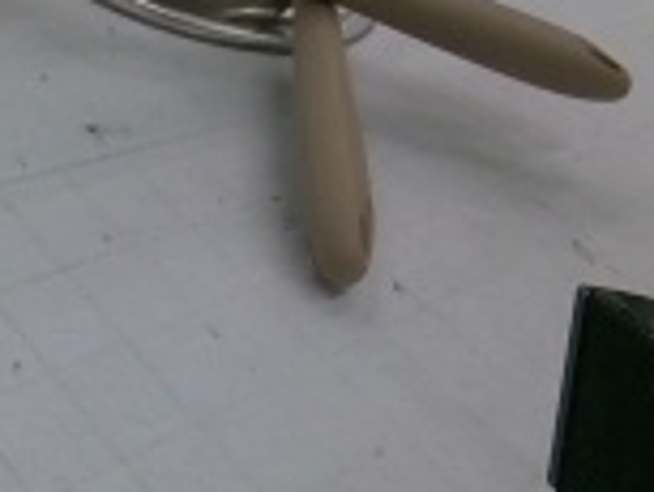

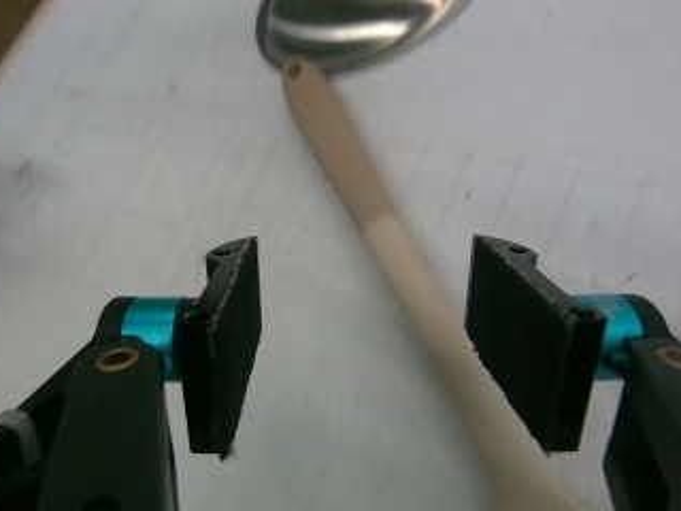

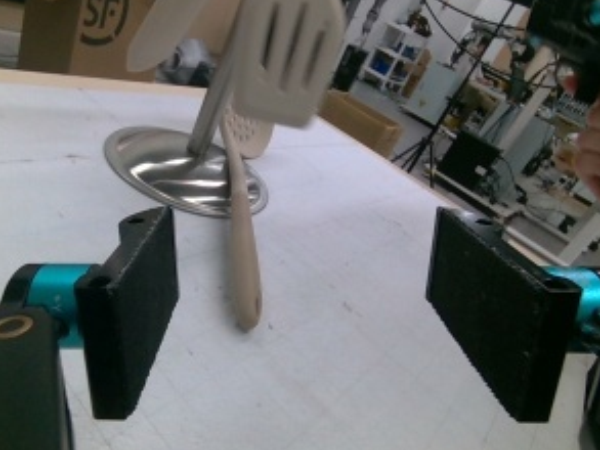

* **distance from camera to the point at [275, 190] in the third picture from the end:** 25.3 cm.
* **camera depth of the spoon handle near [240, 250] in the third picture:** 27.9 cm.
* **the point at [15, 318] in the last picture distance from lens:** 6.3 cm.
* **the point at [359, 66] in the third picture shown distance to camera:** 448.9 cm.
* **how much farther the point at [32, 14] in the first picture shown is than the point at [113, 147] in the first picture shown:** 3.7 cm.
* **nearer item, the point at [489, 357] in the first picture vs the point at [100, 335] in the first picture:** The point at [100, 335] in the first picture.
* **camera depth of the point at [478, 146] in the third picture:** 304.8 cm.
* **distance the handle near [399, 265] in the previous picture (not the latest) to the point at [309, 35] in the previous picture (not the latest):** 14.8 cm.
